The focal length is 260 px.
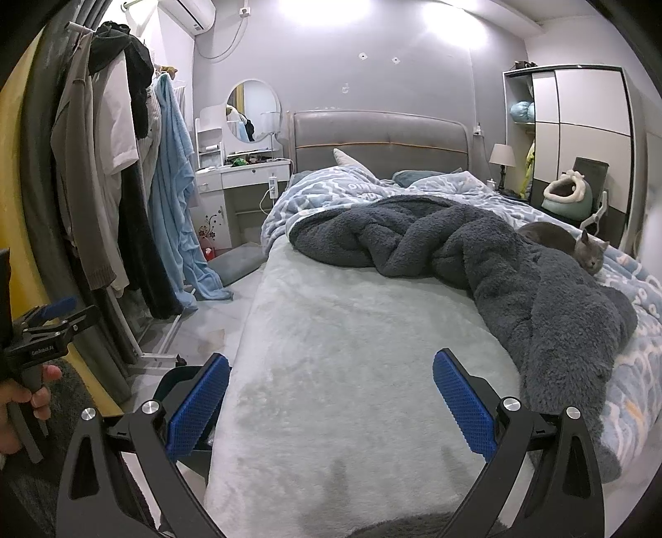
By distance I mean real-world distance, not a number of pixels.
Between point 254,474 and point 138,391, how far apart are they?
898 millimetres

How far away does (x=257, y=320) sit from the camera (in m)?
0.44

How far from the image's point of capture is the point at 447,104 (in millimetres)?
1698

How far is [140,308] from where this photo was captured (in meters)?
0.81

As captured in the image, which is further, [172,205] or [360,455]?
[172,205]

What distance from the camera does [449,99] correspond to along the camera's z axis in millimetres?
1676

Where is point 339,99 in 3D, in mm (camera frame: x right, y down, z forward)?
(76, -1418, 1653)

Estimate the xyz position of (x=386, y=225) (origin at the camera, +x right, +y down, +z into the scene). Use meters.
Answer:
(0.127, -0.119, 0.557)

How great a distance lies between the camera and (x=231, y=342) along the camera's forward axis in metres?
1.01

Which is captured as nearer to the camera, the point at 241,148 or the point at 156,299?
the point at 156,299

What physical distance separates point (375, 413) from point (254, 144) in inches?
78.36

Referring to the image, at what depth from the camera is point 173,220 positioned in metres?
1.02

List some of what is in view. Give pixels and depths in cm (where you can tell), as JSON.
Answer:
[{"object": "clothes rack", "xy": [116, 186]}, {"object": "dark grey fleece blanket", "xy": [476, 257], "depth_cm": 38.6}, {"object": "white vanity", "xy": [244, 170], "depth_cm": 155.1}, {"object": "pale green bedsheet", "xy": [352, 331], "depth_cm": 38.1}, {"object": "grey cat", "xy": [579, 248]}]

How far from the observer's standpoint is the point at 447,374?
3.69 inches

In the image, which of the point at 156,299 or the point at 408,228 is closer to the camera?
the point at 408,228

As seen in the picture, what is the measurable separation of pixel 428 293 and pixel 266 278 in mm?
369

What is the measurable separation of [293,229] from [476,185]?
5.017 ft

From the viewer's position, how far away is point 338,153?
1.49 metres
